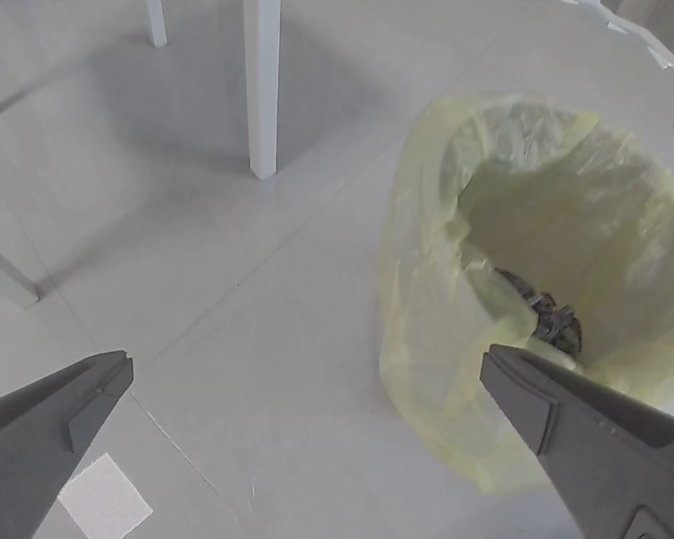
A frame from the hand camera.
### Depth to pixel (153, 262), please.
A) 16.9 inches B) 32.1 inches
A

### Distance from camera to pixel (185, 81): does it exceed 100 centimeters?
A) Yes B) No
B

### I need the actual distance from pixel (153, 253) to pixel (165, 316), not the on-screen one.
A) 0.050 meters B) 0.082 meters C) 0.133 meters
B

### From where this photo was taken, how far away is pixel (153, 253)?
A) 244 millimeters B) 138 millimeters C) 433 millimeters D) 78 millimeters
C

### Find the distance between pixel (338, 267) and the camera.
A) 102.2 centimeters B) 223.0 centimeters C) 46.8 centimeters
C

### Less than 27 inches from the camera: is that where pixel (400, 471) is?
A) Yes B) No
A

